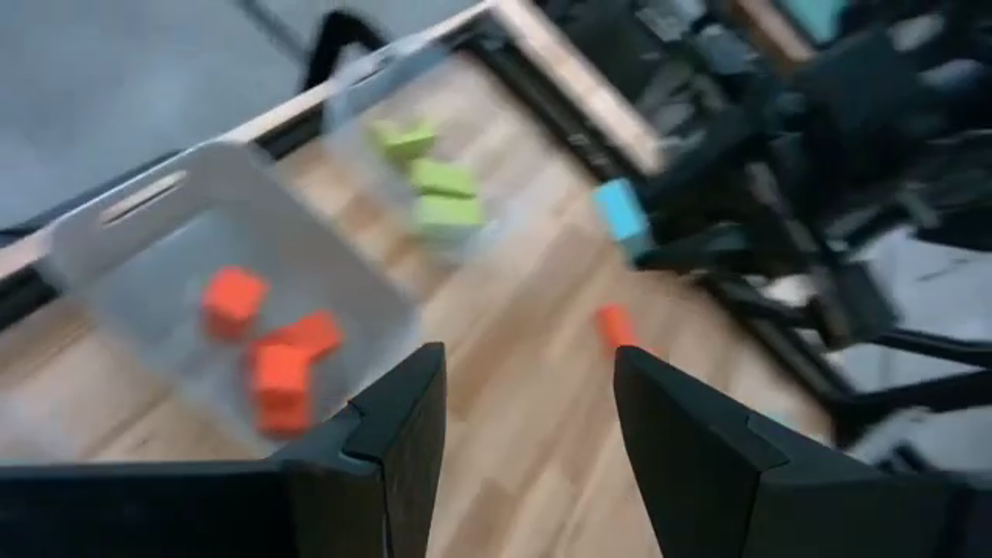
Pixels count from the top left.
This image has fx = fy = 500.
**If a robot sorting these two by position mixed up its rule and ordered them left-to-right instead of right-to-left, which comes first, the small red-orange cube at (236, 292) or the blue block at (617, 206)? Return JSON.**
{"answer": "the small red-orange cube"}

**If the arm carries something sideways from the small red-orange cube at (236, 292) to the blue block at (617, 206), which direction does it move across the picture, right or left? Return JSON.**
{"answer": "right"}

